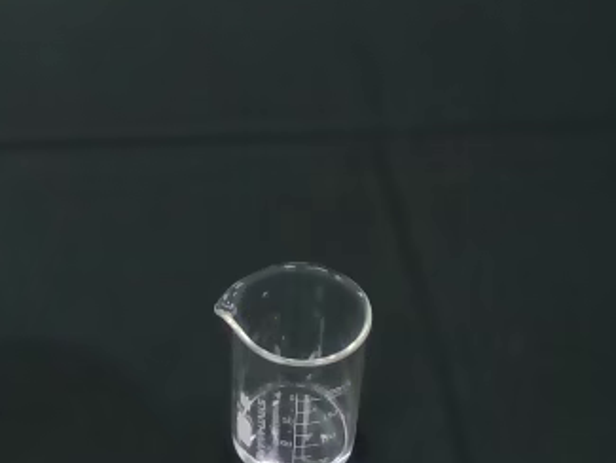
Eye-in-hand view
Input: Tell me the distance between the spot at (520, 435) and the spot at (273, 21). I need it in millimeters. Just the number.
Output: 418
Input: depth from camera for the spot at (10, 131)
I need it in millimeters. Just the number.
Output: 795
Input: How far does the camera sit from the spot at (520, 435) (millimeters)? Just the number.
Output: 629
